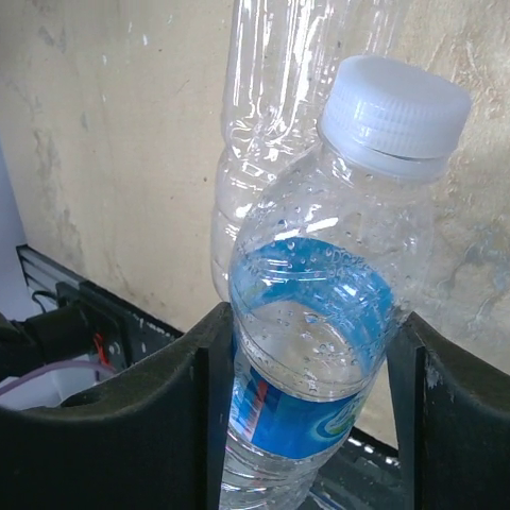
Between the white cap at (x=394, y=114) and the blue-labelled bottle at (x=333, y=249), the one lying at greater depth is the blue-labelled bottle.
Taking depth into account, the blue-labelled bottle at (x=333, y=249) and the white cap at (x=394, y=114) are 3.8 centimeters apart.
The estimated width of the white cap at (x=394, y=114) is 3.0 centimeters.
